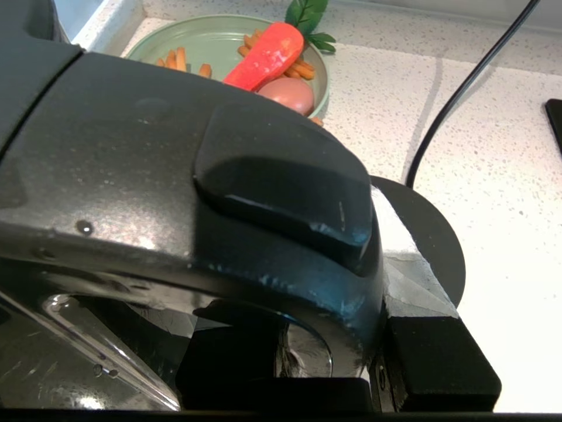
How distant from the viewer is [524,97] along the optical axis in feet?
1.34

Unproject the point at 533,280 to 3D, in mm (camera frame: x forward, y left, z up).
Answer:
(291, -196, -54)

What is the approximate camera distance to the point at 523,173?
13.80 inches

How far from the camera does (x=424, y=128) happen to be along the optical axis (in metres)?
0.38

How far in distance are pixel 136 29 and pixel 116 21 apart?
0.083ft

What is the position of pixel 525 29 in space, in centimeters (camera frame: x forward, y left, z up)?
(41.9, -27.3, 20.3)

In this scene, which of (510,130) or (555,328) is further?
(510,130)

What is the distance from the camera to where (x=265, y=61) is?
34.8 centimetres

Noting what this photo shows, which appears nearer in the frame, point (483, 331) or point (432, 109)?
point (483, 331)

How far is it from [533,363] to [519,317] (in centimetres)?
3.2

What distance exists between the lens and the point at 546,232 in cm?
31.6

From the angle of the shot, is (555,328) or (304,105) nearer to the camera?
(555,328)

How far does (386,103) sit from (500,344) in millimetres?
245

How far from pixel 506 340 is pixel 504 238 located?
0.285 ft

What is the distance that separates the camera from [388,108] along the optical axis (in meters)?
0.39

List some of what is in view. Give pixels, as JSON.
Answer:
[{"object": "kettle", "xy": [140, 176]}]

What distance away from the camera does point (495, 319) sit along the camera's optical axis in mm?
273

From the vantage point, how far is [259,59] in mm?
349
